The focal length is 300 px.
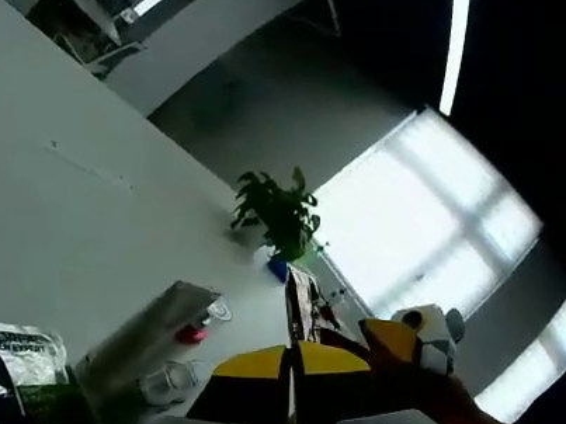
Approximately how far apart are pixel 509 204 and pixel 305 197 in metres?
2.228

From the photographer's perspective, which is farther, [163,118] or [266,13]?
[163,118]

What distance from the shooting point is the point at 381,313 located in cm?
231.7

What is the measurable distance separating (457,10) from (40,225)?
2.134 meters

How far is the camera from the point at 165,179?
0.890 meters

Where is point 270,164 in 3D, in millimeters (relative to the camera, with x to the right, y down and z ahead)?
(-128, -475, 2974)

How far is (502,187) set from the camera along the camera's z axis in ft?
7.388

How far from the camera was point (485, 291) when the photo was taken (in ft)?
6.799

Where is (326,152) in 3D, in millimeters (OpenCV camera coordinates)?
(428, -585, 2859)

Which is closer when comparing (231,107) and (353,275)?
(353,275)

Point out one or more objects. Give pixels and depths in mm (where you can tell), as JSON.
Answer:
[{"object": "green potted plant", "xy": [278, 214], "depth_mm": 1103}, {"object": "dark pouch", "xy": [27, 398]}, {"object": "translucent tray", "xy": [146, 327], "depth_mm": 203}, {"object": "clear bottle", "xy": [167, 383]}]

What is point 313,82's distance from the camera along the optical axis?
3.159 meters

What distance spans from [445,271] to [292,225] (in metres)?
1.831

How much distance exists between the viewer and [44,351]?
0.196 meters

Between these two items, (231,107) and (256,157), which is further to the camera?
(231,107)

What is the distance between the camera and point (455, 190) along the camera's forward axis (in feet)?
7.896

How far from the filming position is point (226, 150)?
3164 mm

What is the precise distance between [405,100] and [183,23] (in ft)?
7.848
